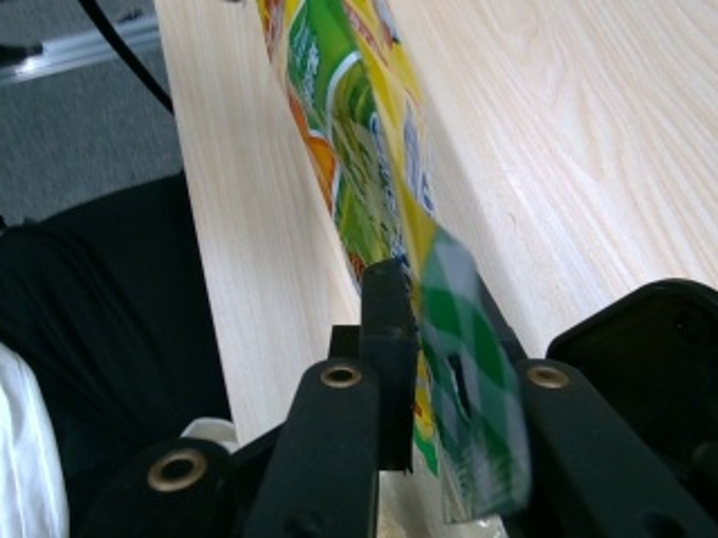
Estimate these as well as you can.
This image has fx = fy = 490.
Q1. Find the depth of point x=68, y=101. (in m)
A1. Maybe 1.135 m.

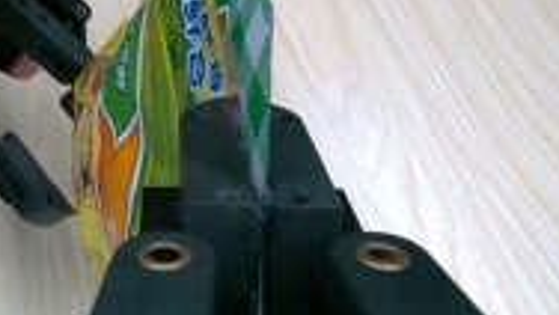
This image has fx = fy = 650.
Q2. Find the depth of point x=385, y=251. (in m)
A2. Maybe 0.078 m.

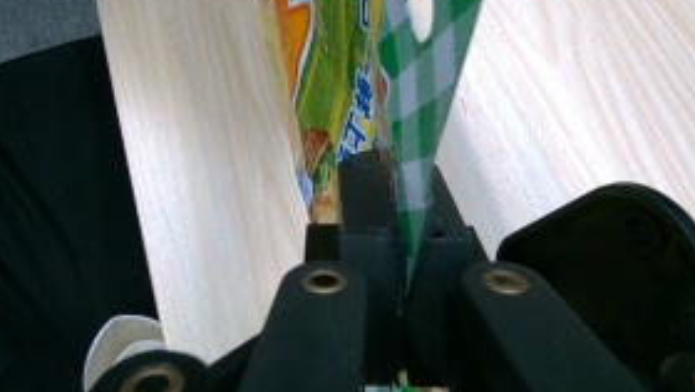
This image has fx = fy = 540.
Q3. Find the depth of point x=388, y=21. (in m)
A3. Maybe 0.072 m.

